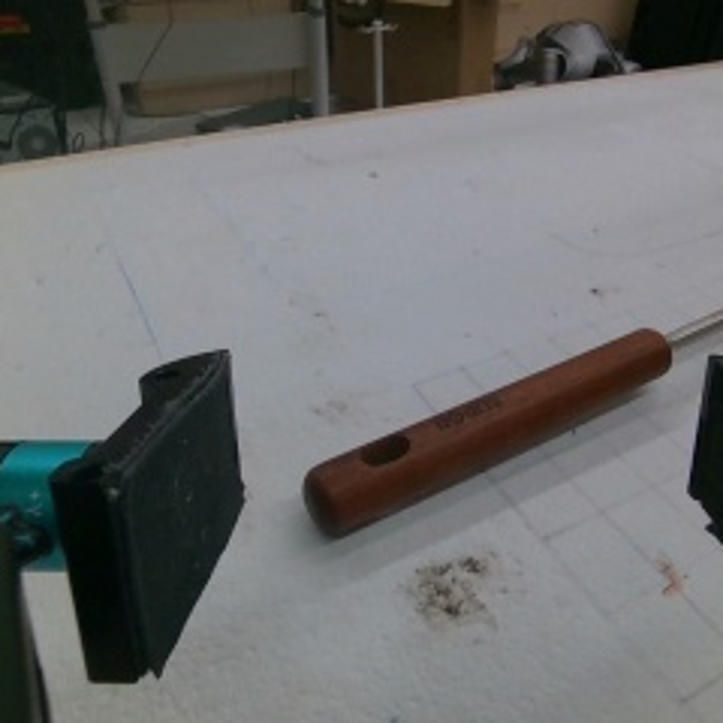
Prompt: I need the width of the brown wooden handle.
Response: The width of the brown wooden handle is 1.8 cm.

